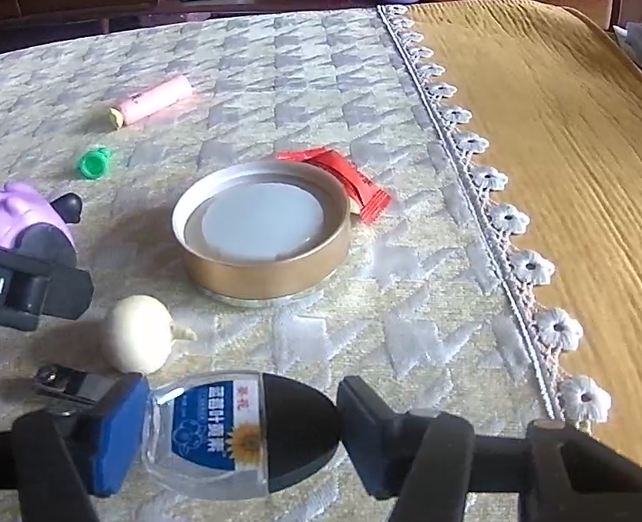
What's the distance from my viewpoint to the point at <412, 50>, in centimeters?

42.1 cm

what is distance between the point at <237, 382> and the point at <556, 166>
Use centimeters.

23.8 cm

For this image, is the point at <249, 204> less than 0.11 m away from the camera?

no

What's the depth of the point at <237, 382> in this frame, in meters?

0.139 m

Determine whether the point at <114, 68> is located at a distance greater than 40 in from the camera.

no

